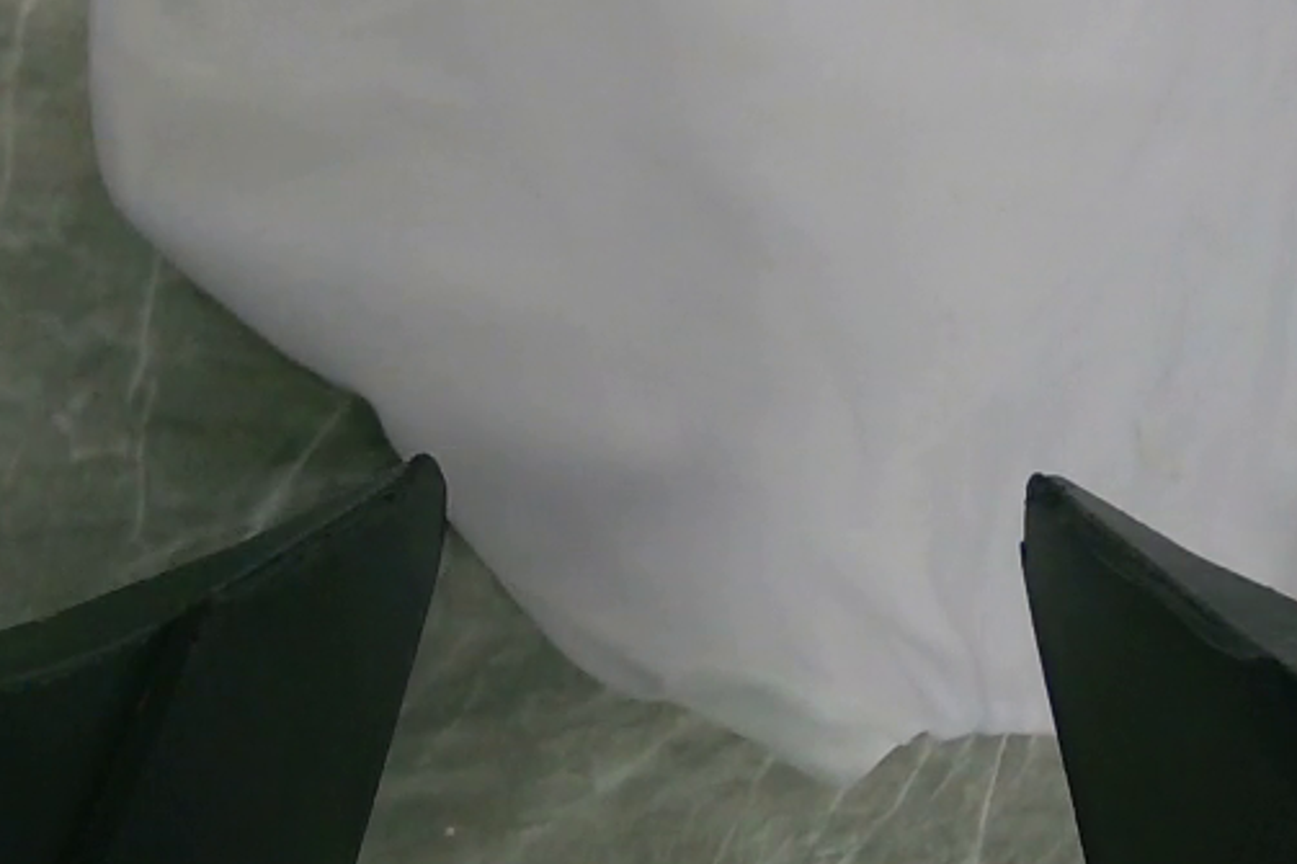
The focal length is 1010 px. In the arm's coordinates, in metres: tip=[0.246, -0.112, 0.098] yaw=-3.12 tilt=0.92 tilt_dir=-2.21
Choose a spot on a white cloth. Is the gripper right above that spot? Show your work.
White cloth: at (810, 145)
Where the gripper would land: (487, 389)
Error right in the image ≈ 0.087 m
Error up in the image ≈ 0.053 m
Image right, in the arm's axes = (cos(yaw), sin(yaw)) = (cos(-3.12), sin(-3.12)) = (-1.000, -0.022)
Image up, in the arm's axes = (-sin(yaw), cos(yaw)) = (0.022, -1.000)
Move = error right · image right + error up · image up = 0.087 · (-1.000, -0.022) + 0.053 · (0.022, -1.000) = (-0.086, -0.055) m
New position = tip + move = (0.246, -0.112) + (-0.086, -0.055) = (0.160, -0.167) m
Length of the move = √((-0.086)² + (-0.055)²) = 0.102 m
Lined up (within 0.02 m)? 0.102 ≥ 0.02, so no
